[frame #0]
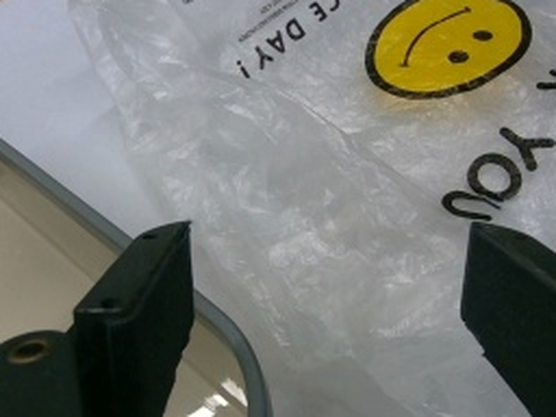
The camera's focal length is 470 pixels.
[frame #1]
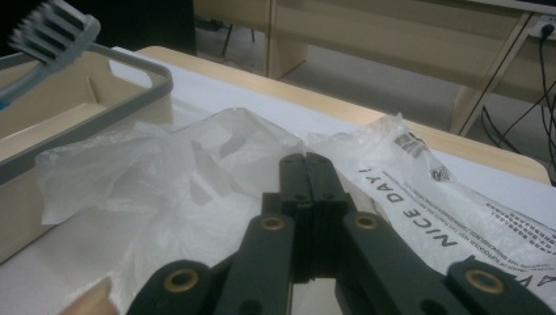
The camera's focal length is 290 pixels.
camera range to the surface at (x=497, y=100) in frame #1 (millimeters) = 1922
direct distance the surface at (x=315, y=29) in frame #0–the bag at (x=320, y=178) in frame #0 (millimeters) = 122
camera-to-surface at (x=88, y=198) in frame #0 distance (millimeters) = 271
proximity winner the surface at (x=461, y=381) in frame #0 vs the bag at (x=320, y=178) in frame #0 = surface at (x=461, y=381) in frame #0
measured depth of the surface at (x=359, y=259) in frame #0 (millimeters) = 233
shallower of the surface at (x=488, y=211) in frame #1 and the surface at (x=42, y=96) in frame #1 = surface at (x=488, y=211) in frame #1
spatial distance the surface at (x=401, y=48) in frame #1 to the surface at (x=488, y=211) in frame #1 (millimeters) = 1412
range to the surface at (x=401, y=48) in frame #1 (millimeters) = 1451
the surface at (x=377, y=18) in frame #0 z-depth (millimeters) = 326
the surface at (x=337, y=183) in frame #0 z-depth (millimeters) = 260
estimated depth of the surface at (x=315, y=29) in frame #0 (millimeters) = 324
